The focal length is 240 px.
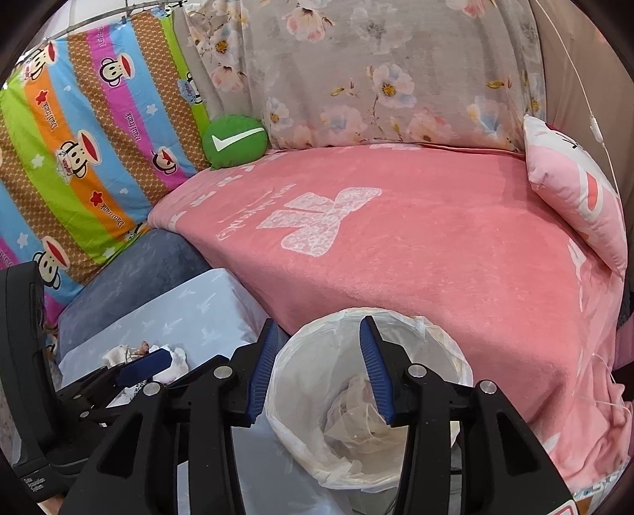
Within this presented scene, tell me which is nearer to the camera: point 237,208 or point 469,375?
point 469,375

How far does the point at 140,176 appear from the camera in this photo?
2.783 ft

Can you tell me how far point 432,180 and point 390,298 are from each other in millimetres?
379

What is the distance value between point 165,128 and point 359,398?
1.30m

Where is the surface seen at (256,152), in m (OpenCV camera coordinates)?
(-0.316, -0.584, 1.134)

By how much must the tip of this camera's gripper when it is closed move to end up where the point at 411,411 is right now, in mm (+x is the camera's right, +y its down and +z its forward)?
(29, 10, -64)

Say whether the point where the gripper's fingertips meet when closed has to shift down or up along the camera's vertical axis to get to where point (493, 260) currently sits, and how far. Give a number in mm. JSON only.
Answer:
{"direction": "up", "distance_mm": 45}

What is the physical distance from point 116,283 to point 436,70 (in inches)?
51.65

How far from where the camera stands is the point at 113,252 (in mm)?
837

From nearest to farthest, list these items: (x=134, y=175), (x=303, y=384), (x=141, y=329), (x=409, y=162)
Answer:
(x=303, y=384)
(x=141, y=329)
(x=409, y=162)
(x=134, y=175)

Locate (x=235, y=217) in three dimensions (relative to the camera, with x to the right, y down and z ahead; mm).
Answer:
(-226, -133, 633)

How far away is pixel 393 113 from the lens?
0.72 meters

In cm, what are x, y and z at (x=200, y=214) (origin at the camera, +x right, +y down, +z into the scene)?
(-39.1, -17.3, 73.3)

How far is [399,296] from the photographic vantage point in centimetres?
32.8

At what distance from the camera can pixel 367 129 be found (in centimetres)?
83.6

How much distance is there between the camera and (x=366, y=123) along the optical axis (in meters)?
0.82

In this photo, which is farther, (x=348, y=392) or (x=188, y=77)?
(x=188, y=77)

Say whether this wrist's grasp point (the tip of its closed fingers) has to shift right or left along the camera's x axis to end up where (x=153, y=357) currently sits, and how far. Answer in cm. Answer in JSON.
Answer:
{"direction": "left", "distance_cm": 14.0}

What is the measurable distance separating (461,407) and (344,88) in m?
0.97

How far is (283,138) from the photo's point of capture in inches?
42.70

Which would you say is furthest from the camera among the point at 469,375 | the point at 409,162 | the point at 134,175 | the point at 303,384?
the point at 134,175

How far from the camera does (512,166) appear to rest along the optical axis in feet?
1.68

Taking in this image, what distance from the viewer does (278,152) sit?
1.11m

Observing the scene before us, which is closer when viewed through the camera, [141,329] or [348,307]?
[348,307]

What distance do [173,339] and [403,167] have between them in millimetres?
717

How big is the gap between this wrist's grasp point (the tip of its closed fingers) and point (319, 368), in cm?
28.8

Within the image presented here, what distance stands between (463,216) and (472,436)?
1.496 ft
